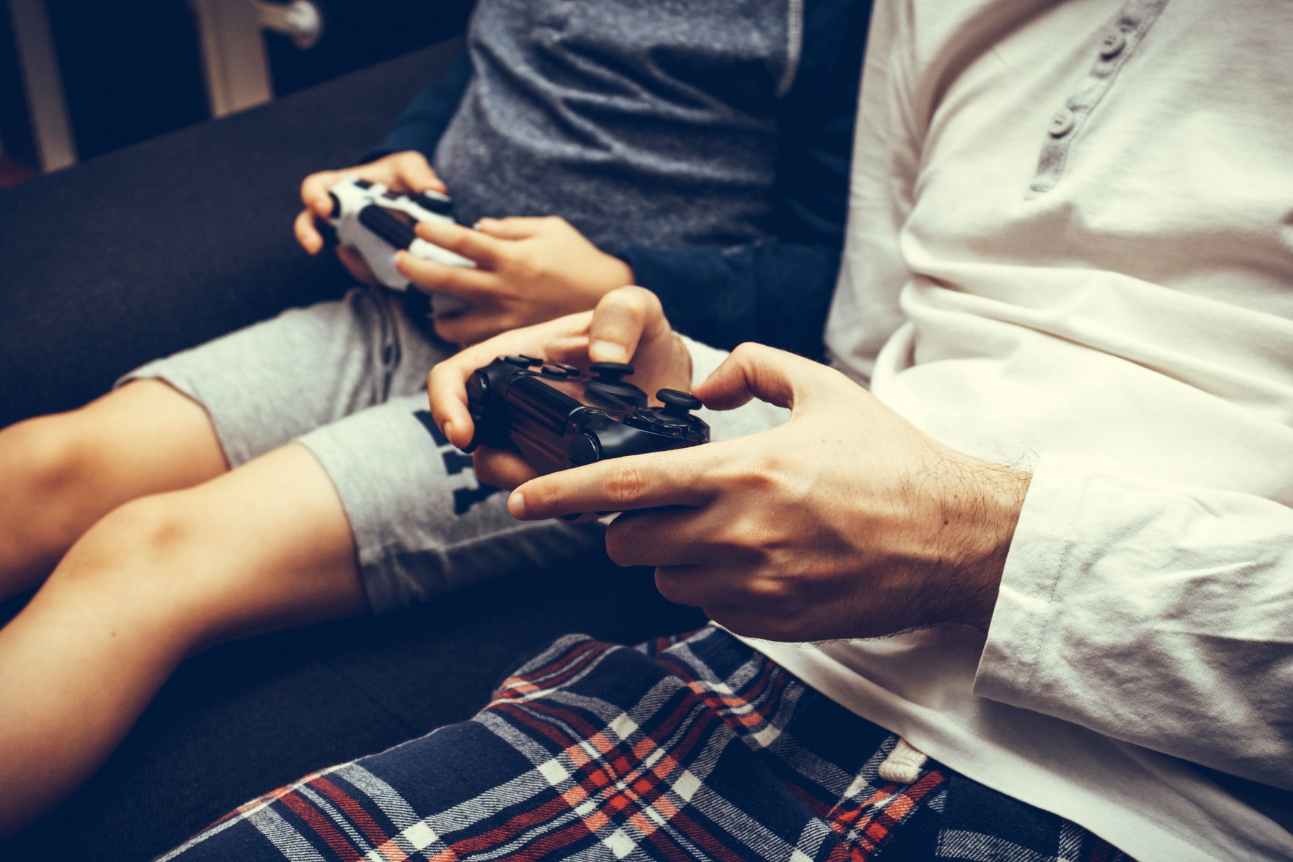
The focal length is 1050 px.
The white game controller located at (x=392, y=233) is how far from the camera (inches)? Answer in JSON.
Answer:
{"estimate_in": 23.5}
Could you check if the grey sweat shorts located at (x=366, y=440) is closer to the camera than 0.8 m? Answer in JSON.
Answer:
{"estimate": true}
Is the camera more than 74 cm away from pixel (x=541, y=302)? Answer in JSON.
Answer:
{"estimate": false}
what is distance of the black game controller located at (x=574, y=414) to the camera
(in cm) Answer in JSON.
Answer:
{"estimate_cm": 39.7}
